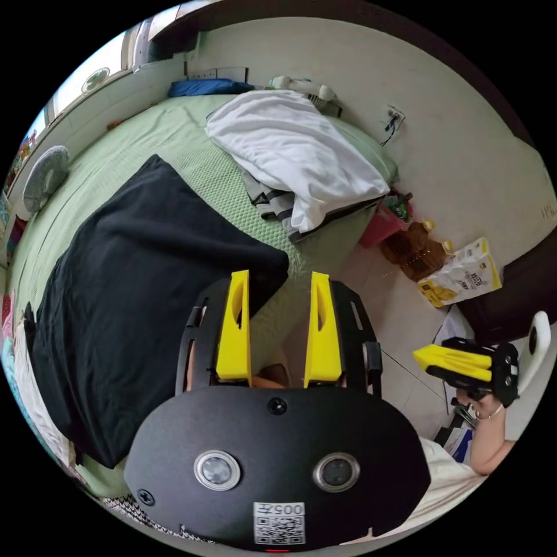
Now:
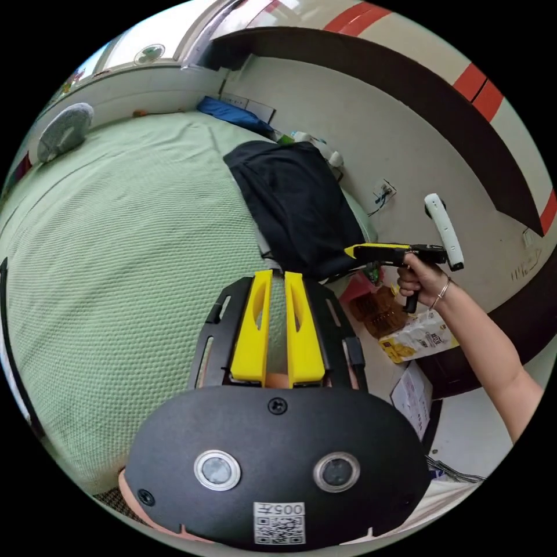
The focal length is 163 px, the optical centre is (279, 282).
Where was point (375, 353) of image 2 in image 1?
[415, 297]
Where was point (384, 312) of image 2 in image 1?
[419, 251]
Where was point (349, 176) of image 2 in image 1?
[348, 108]
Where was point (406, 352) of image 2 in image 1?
[447, 295]
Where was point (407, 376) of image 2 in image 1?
[448, 321]
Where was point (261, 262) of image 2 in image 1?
[253, 210]
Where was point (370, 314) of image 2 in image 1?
[405, 255]
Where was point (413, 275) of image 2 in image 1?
moved
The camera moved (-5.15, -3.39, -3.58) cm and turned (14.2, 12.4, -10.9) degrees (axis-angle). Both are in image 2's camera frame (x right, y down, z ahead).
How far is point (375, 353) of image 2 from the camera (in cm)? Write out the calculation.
Same point in image 1: (415, 297)
Lens distortion: too large to triangulate
Depth ≈ 111.6 cm
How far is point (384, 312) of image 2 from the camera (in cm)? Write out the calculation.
Same point in image 1: (419, 251)
Lens distortion: too large to triangulate
Depth ≈ 103.8 cm
